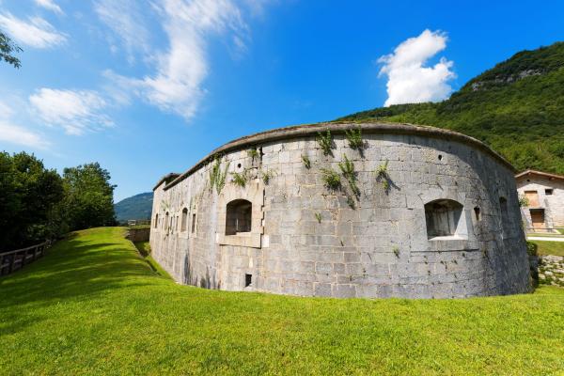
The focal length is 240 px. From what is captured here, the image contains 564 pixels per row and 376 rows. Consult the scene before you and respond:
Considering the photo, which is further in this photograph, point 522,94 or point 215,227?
point 522,94

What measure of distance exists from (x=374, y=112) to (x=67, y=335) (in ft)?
227

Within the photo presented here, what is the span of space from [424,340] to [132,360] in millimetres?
3761

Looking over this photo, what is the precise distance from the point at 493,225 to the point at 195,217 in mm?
10630

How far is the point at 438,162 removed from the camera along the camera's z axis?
6520mm

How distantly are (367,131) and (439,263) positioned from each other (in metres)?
3.70

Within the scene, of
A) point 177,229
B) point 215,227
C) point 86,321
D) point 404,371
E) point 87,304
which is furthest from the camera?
point 177,229

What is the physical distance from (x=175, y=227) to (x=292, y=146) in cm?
994

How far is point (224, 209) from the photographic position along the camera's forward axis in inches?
315

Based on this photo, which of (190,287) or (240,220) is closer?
(190,287)

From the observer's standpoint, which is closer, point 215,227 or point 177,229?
point 215,227

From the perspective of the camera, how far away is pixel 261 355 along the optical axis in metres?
3.00

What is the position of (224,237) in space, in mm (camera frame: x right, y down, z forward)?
(-1835, 1566, 7734)

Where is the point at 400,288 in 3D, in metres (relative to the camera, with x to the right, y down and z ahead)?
(2.75, 2.32, 5.64)

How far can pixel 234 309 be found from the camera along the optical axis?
4.48m

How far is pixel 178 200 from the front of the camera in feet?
45.2

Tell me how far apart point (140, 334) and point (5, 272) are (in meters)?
10.8

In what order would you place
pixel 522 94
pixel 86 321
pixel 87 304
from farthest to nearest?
pixel 522 94
pixel 87 304
pixel 86 321

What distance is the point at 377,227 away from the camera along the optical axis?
19.3ft

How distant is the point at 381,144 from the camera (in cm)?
631

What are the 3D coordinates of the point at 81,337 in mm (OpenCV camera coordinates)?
(-2870, 2144, 3484)

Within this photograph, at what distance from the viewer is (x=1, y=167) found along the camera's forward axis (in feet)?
39.2

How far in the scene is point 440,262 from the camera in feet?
19.3
